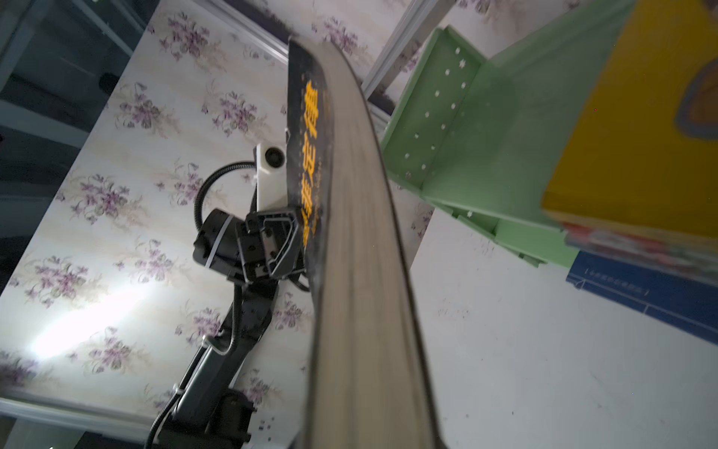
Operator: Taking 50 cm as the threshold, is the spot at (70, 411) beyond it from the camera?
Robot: yes
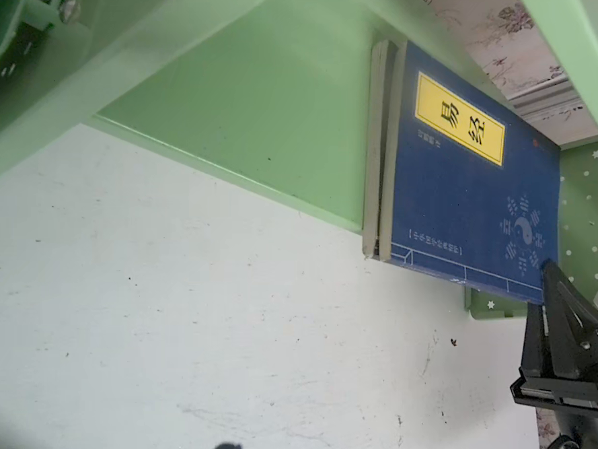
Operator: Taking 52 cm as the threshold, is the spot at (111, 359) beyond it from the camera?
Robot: no
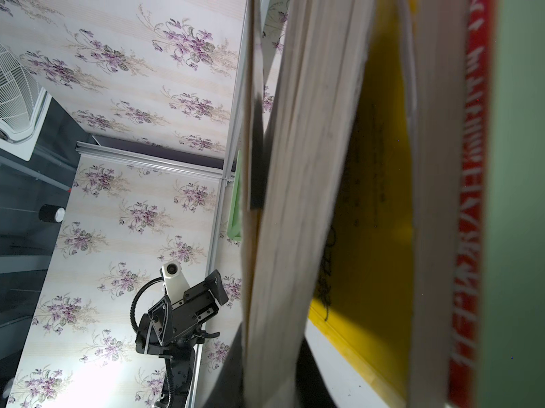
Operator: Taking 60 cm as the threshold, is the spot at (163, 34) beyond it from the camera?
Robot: no
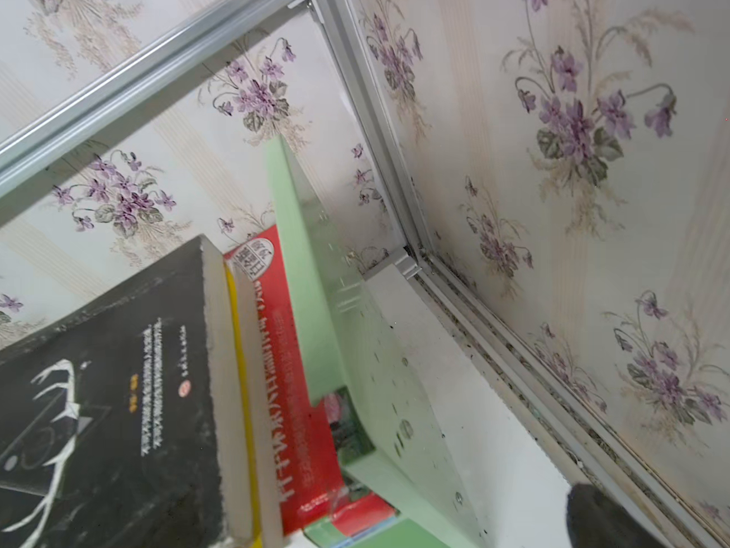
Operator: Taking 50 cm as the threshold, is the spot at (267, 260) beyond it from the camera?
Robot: no
